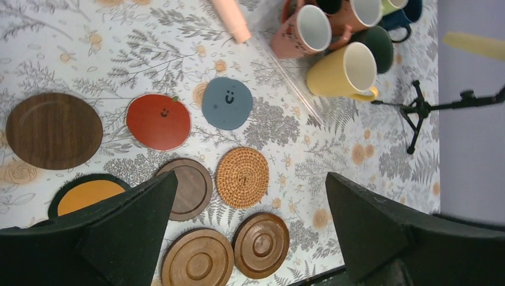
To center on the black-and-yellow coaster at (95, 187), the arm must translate left.
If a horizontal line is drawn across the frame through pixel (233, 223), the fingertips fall above it.
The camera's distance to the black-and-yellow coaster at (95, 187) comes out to 316 millimetres.
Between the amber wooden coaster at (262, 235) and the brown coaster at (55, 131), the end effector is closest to the brown coaster.
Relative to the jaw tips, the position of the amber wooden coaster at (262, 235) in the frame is lower.
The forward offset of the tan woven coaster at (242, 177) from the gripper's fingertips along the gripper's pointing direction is 147 millimetres.
